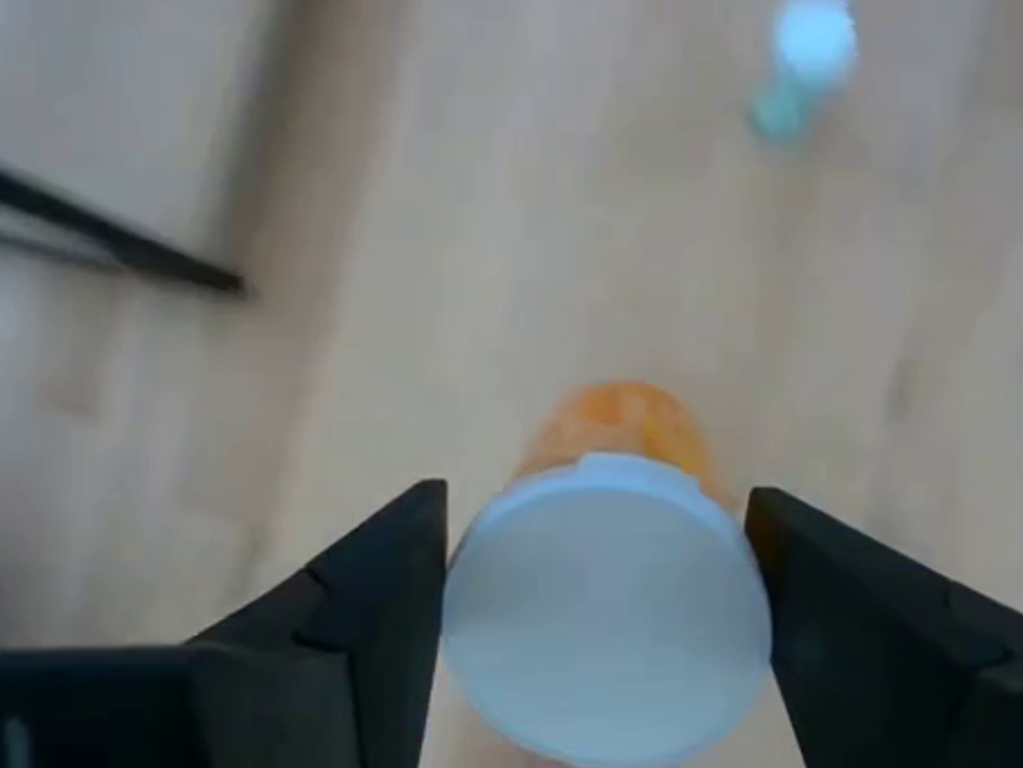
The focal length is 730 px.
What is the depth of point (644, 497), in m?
0.087
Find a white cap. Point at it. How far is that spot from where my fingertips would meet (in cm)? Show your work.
Where the fingertips would meet: at (612, 527), depth ≈ 11.0 cm
White cap: at (815, 34), depth ≈ 24.3 cm
Ahead = object depth - fingertip depth = 24.3 - 11.0 = 13.3 cm
Right of the fingertips ≈ 8.1 cm
Down from the fingertips ≈ -14.2 cm
Distance = √(ahead² + right² + down²) = √(13.3² + 8.1² + (-14.2)²) = 21.1 cm
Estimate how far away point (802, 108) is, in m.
0.286
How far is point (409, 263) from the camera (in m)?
0.314
